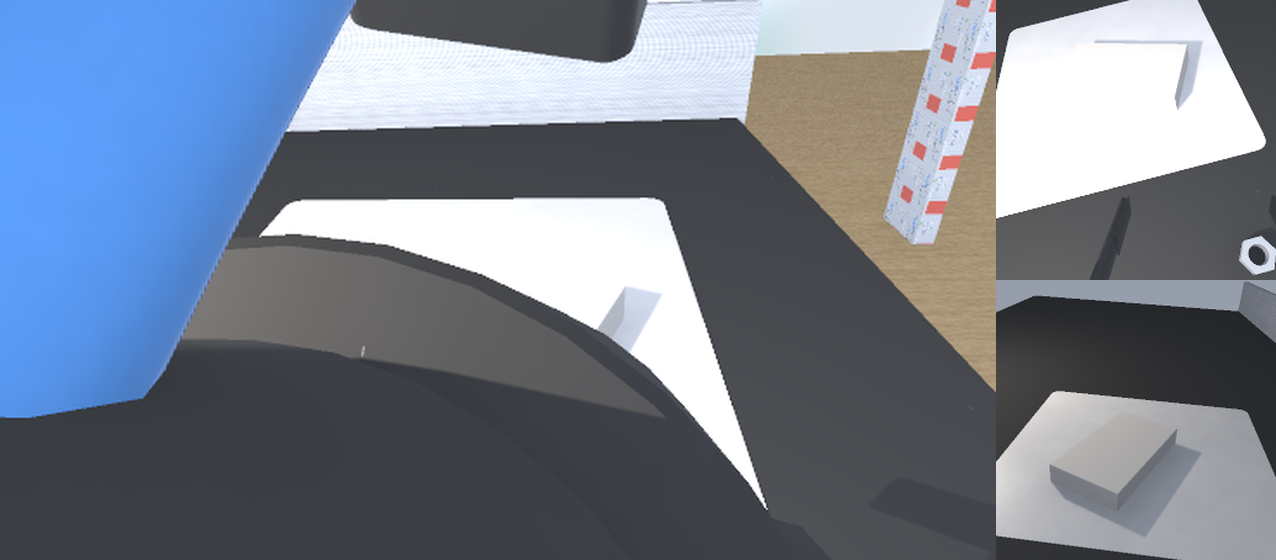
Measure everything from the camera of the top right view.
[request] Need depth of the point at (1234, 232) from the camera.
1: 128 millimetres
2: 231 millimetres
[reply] 2
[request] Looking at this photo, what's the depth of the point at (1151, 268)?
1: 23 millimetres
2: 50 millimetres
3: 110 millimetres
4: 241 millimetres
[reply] 4
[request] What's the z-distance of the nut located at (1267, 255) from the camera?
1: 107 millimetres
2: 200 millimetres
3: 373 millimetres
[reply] 2
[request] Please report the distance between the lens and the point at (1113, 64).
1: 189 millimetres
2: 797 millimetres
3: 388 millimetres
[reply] 3
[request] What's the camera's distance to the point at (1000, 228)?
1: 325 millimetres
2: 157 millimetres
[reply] 1
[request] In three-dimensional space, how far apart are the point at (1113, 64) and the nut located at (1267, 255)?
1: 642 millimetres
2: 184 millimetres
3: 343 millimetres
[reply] 3
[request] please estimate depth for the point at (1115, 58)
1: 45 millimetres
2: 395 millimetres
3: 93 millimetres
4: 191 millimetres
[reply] 2
